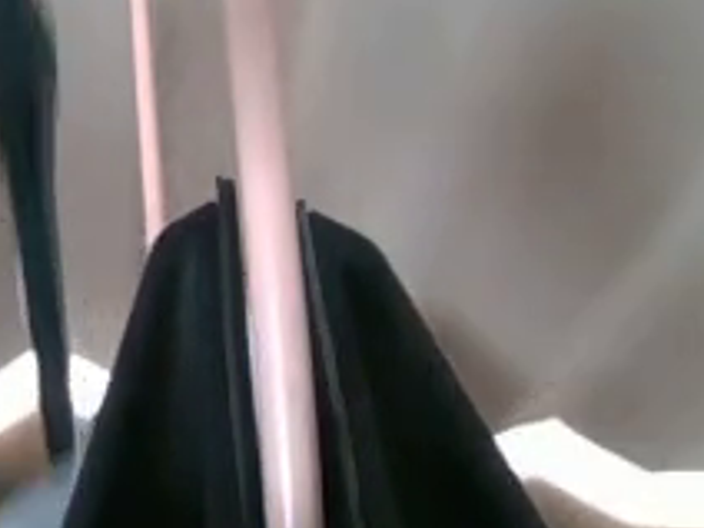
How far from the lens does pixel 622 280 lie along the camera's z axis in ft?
3.049

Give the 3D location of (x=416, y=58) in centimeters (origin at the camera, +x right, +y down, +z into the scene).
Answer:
(3.7, -12.6, 68.0)

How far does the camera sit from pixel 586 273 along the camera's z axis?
925 mm

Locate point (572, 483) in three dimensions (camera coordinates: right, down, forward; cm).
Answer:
(23.2, 23.8, 120.9)

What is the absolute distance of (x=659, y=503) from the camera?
123.5 cm

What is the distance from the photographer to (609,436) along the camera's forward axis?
1144 millimetres

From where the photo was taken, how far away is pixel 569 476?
1.204 metres

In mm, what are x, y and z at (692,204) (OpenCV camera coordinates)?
(242, -42, 832)

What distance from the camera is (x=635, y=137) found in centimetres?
76.8

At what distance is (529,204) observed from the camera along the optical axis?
83.2 cm

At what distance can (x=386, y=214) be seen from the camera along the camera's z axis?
825mm

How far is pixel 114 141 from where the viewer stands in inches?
29.09
